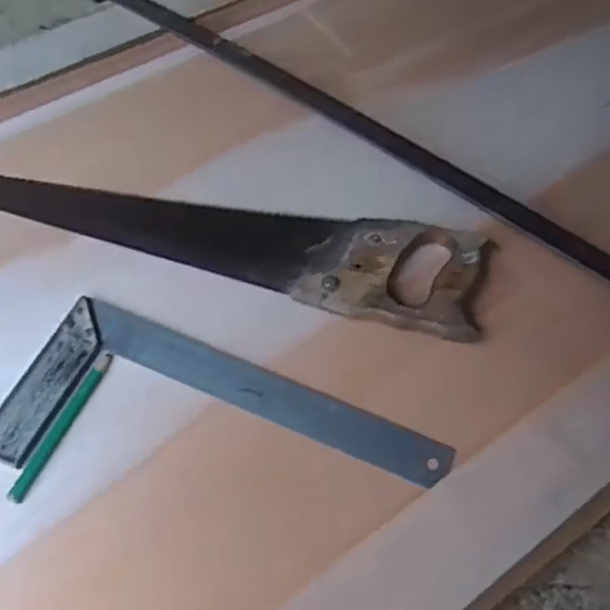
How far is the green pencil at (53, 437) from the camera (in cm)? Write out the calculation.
Edge pixels: (108, 353), (11, 501)
Real size parallel to the image plane ~ 14.5 cm
Size in the image = sqrt((108 - 11)**2 + (501 - 353)**2) = 177 px
Focal length ~ 670 px
Distance = focal length * real size / size in the image = 670 * 14.5 / 177 = 54.9 cm
